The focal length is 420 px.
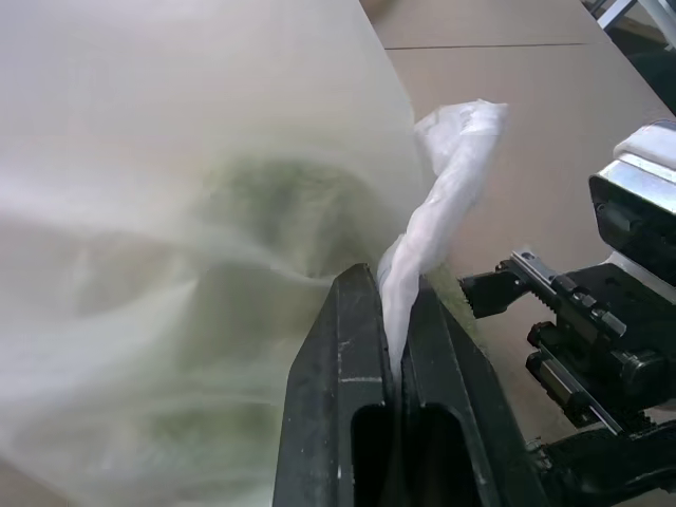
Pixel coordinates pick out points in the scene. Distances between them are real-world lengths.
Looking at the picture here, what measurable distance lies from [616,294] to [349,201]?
99 mm

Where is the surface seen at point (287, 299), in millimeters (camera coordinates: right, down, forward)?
(-11, 10, 91)

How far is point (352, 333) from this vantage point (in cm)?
6.6

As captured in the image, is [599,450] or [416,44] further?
[416,44]

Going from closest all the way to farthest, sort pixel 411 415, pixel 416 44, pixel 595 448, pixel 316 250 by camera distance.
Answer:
1. pixel 411 415
2. pixel 316 250
3. pixel 595 448
4. pixel 416 44

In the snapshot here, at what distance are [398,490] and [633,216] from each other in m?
0.111

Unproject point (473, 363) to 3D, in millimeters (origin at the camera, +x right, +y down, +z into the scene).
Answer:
(21, 17, 65)

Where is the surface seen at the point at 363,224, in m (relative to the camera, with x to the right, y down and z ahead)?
(0.005, -0.007, 0.092)

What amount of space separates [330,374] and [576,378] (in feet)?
0.377

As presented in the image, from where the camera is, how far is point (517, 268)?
0.164 metres

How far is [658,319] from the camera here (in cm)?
12.5

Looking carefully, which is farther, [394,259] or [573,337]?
[573,337]

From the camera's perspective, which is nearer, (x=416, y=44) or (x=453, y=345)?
(x=453, y=345)

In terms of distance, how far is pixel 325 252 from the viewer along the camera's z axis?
0.300ft

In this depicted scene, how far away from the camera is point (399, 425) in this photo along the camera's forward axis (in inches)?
2.41

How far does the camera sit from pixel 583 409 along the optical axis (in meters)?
0.137

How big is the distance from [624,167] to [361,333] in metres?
0.107

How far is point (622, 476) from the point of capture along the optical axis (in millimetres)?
120

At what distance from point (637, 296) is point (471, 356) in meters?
0.099

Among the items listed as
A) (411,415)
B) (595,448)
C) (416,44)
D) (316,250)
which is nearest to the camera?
(411,415)

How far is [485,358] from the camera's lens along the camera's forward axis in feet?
0.215

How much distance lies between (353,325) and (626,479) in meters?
0.110

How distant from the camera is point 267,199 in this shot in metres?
0.094
